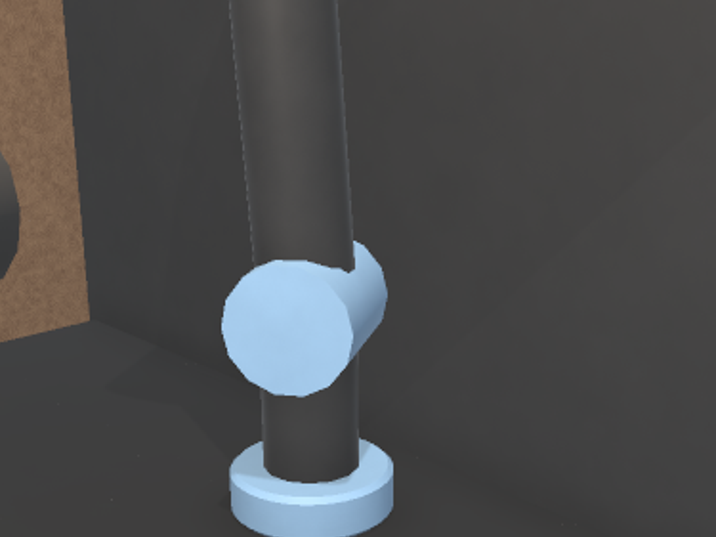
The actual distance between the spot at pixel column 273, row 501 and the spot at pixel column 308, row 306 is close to 14 centimetres.
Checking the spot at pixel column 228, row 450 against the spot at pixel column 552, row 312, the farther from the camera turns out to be the spot at pixel column 228, row 450.
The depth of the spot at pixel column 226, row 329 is 75 centimetres.
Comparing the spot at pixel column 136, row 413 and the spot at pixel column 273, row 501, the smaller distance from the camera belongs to the spot at pixel column 273, row 501.
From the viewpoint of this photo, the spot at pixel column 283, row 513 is 77 centimetres away.
